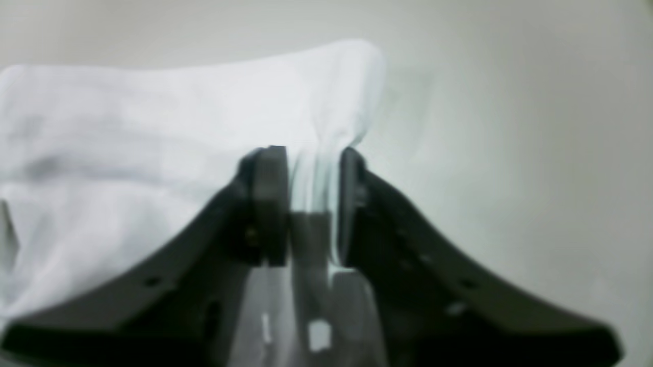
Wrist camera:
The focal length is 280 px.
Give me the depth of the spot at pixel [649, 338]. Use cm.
13.2 cm
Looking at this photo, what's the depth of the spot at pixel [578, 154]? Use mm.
148 mm
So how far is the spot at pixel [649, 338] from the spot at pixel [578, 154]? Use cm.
9.5 cm
